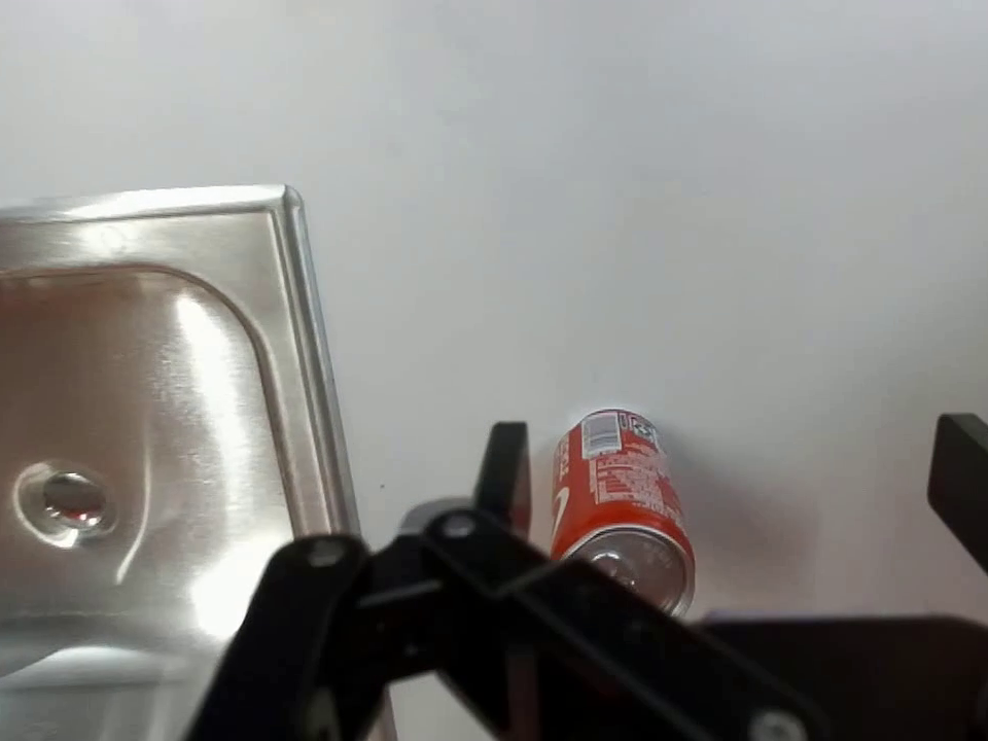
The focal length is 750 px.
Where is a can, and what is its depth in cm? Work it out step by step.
Location: (616, 507)
Edges: (553, 508), (682, 513)
Span in pixels = √((682 - 553)² + (513 - 508)²) = 129 px
Actual span ≈ 5.2 cm
Depth = focal length · actual span / span in pixels = 750 · 5.2 / 129 = 30.2 cm
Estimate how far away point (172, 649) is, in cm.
44.2
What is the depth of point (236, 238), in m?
0.343
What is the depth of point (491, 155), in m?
0.334
